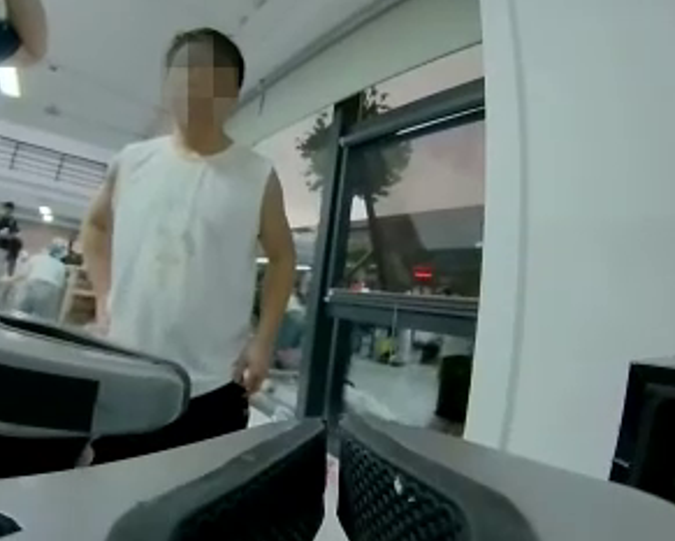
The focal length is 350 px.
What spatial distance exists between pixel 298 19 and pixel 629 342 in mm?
2162

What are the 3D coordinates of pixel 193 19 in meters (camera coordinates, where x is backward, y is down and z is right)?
(-2.046, -1.793, -1.033)

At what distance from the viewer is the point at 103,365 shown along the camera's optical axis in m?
0.110

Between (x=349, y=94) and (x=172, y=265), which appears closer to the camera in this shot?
(x=172, y=265)

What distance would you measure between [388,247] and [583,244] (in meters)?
0.869

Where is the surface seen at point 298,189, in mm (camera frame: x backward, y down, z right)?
(-1936, -461, -223)

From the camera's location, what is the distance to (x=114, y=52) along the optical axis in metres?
2.294

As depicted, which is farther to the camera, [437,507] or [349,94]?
[349,94]

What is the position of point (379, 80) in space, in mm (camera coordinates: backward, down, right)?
(-1475, -877, 197)

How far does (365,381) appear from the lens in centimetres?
153.8

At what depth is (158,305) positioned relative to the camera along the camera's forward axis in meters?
0.713

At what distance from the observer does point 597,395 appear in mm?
567

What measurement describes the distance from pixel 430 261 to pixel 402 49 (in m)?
0.959

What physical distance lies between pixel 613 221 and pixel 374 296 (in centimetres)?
92.7

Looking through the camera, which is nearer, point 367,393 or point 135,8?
point 367,393

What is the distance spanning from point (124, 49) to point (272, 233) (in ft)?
9.013

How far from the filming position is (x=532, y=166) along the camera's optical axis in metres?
0.736

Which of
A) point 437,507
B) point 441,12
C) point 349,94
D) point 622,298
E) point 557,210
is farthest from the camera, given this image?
point 349,94

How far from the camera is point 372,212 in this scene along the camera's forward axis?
155.0 centimetres

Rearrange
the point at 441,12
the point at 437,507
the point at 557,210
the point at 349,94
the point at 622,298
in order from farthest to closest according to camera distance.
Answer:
the point at 349,94 → the point at 441,12 → the point at 557,210 → the point at 622,298 → the point at 437,507

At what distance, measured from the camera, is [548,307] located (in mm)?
676

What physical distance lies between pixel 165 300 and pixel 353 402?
1103 mm

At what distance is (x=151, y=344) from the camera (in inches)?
28.30
